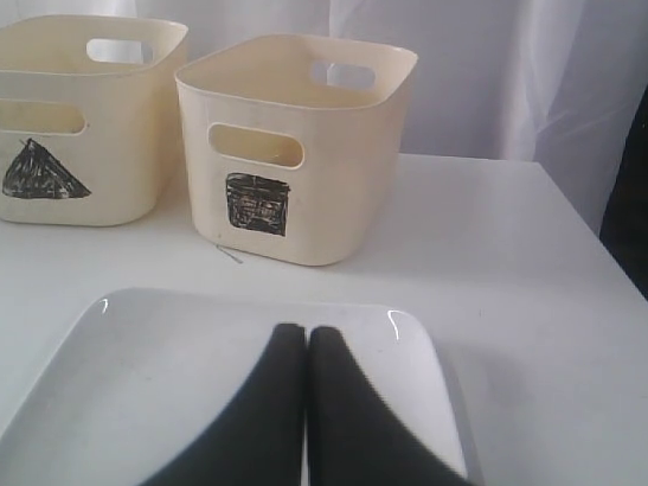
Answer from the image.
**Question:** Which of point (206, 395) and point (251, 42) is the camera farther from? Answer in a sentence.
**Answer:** In this photo, of point (206, 395) and point (251, 42), the more distant one is point (251, 42).

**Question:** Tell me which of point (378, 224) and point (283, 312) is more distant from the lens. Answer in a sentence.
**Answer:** Of point (378, 224) and point (283, 312), the one farther from the camera is point (378, 224).

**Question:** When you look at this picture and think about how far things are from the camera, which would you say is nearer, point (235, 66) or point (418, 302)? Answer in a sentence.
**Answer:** Weighing point (235, 66) against point (418, 302) for camera distance, the nearer is point (418, 302).

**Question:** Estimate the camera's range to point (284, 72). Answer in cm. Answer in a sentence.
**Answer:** Point (284, 72) appears at a camera distance of 65.5 cm.

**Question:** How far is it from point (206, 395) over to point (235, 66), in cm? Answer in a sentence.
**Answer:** The real-world distance between point (206, 395) and point (235, 66) is approximately 33.6 cm.

